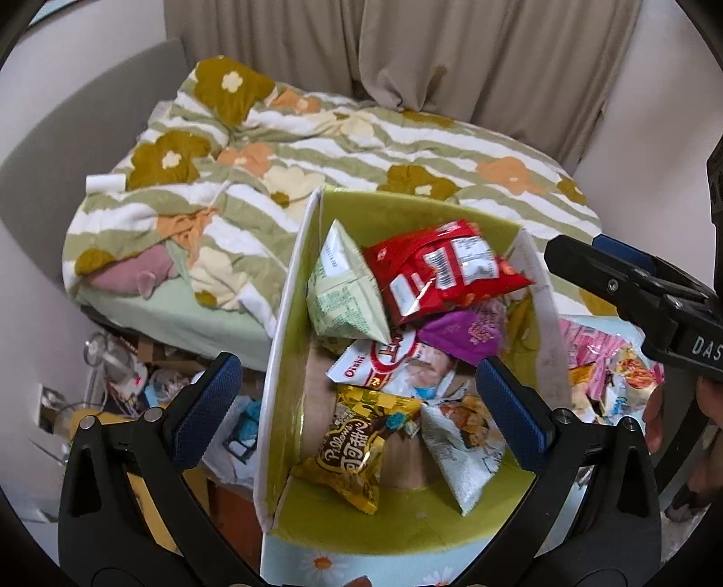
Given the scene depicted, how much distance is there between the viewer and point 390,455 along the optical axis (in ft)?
0.822

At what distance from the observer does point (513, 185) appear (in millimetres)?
839

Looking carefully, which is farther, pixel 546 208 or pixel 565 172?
pixel 565 172

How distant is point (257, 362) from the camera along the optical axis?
639mm

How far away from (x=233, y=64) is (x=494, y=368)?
3.669ft

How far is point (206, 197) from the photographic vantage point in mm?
586

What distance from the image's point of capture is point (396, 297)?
0.243 meters

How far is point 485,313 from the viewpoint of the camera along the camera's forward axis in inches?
10.36

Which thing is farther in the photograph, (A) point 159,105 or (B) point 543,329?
(A) point 159,105

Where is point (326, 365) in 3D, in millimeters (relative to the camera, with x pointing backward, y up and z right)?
(-293, -89, -39)

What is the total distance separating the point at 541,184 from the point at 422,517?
1.126 m

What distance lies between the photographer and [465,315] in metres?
0.252

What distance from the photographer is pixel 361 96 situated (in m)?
1.030

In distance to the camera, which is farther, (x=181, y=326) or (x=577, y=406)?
(x=181, y=326)

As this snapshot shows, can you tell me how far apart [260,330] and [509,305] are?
0.458m

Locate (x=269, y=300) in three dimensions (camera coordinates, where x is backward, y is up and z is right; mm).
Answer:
(-508, -29, -177)

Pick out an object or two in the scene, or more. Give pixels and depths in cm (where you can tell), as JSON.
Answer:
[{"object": "green box", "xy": [289, 289]}, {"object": "red packet", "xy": [445, 271], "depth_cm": 23.6}]

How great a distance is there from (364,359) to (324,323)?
0.047m
